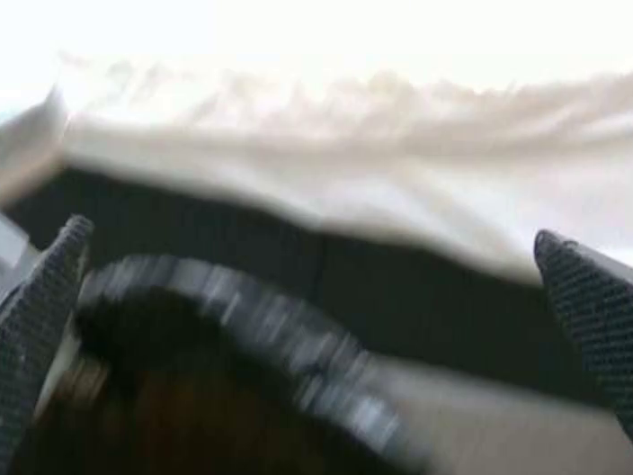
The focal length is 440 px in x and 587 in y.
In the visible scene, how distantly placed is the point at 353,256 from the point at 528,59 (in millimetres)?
251

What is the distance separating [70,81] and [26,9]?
70 mm

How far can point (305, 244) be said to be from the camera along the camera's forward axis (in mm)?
554

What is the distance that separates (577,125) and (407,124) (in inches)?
7.42

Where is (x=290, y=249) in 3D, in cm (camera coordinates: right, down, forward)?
(-3.4, 1.2, 55.6)

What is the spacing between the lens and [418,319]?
589 millimetres

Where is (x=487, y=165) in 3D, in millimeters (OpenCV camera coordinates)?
(195, -62, 518)

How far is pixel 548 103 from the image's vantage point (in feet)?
1.59

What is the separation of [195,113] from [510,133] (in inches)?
13.60

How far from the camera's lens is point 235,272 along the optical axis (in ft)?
1.85

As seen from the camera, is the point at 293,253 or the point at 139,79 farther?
the point at 293,253

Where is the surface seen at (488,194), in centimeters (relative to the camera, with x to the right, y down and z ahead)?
(20.0, -3.7, 52.7)

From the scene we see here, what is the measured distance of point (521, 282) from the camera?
576 millimetres

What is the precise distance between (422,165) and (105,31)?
1.198 ft

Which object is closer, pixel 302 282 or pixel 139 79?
pixel 139 79

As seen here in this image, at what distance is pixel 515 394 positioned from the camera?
2.051 ft

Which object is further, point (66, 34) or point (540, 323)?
point (540, 323)

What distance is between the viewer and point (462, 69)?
0.47 meters

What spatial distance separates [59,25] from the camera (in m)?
0.44

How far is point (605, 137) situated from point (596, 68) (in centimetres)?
6.7

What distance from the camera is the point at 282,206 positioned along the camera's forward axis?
526 mm
